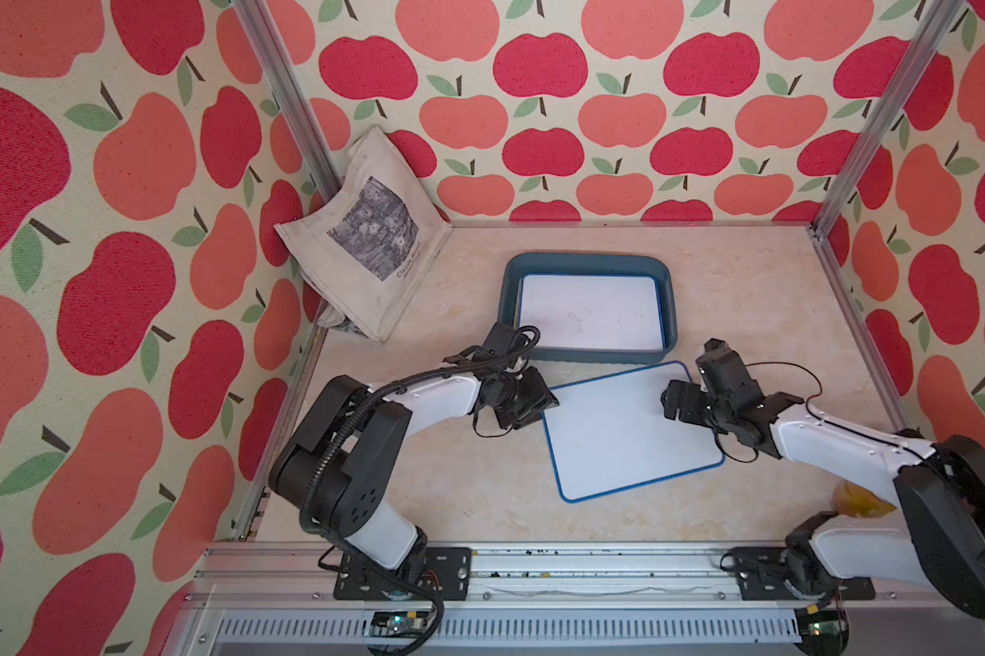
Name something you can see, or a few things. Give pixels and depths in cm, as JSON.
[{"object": "beige printed canvas bag", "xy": [363, 256], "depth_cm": 104.1}, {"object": "aluminium base rail", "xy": [216, 607], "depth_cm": 73.0}]
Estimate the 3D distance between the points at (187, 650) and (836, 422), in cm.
93.5
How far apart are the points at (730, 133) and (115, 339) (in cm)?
110.6
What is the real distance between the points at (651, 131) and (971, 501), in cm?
82.8
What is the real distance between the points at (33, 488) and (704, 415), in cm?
83.7
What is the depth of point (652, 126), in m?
1.078
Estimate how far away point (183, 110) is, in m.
0.722
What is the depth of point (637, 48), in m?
0.953
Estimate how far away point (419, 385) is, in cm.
57.1
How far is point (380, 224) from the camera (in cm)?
104.6
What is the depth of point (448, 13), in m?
0.893
